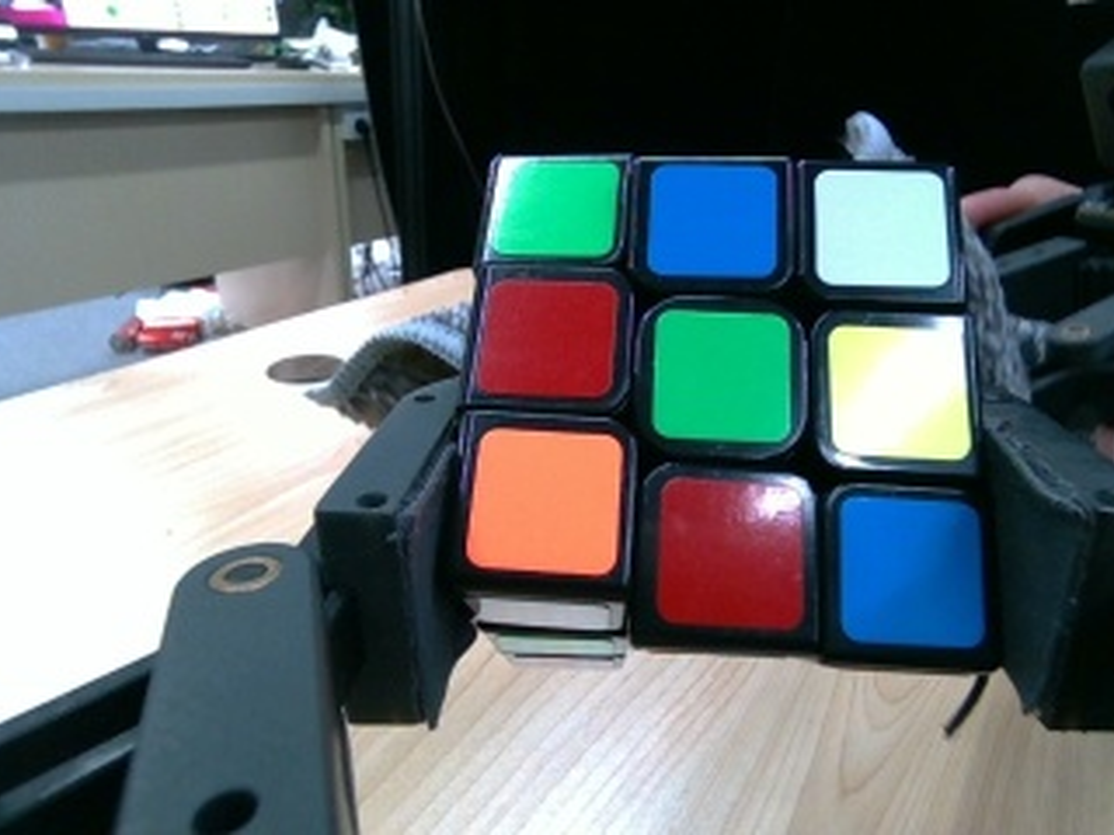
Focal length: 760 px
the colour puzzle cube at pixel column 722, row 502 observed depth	0.08 meters
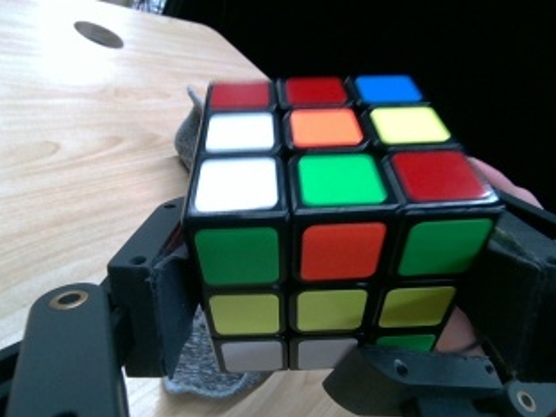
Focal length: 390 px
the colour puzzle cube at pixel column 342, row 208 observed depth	0.07 meters
